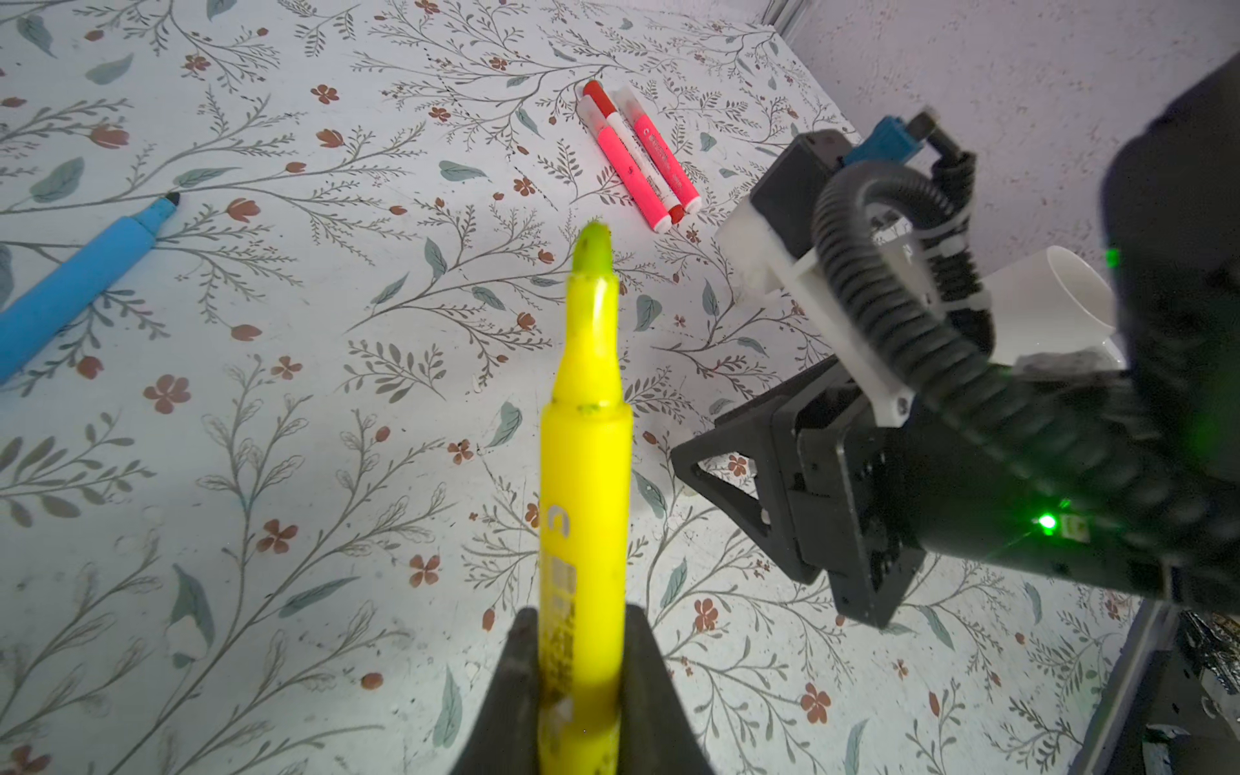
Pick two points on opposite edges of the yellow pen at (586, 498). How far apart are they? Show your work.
Physical size ≈ 1.4 cm
Edge pixels: (540, 497), (628, 499)
Apparent size = √((628 - 540)² + (499 - 497)²) = 88 px
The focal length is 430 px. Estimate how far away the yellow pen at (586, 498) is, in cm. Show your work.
Depth = focal length × physical size / apparent size = 430 × 1.4 / 88 = 6.8 cm
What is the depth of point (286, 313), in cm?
22.6
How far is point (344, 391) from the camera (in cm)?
22.0
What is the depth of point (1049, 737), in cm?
27.4
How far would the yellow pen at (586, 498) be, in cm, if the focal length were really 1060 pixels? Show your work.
Depth = focal length × physical size / apparent size = 1060 × 1.4 / 88 = 16.9 cm
